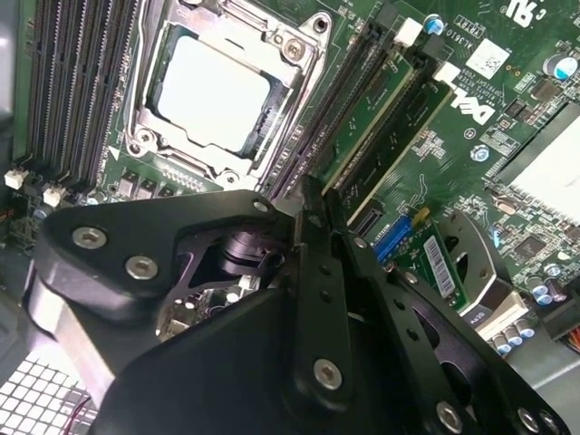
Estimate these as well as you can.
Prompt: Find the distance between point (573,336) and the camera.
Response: 7.6 in

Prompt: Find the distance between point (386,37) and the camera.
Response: 5.3 in

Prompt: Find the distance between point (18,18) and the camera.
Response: 6.1 in

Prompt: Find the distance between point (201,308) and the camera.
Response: 9.5 in

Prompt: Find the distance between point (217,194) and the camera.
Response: 4.3 in

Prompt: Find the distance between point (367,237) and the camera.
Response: 7.9 in

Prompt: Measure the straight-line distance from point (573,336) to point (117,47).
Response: 10.7 in

